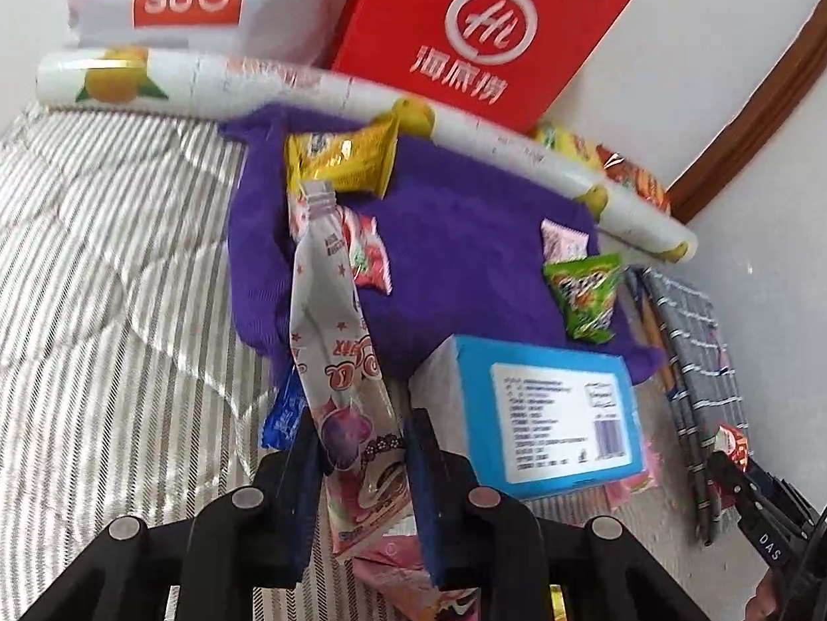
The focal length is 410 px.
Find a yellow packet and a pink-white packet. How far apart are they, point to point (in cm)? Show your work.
Yellow packet: pixel (357, 161), depth ~ 27.0 cm
Pink-white packet: pixel (335, 359), depth ~ 11.1 cm
Gap across the image ~ 11.9 cm
Depth gap = 27.0 - 11.1 = 15.9 cm
Straight-line distance = sqrt(gap across the image**2 + depth gap**2) = sqrt(11.9**2 + 15.9**2) = 19.9 cm
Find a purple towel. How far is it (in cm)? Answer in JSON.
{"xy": [457, 221], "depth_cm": 35.0}
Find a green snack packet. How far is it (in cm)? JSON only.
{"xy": [582, 287], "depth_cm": 31.3}
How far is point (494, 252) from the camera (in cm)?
34.8
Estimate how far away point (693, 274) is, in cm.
60.4
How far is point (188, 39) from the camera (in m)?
0.25
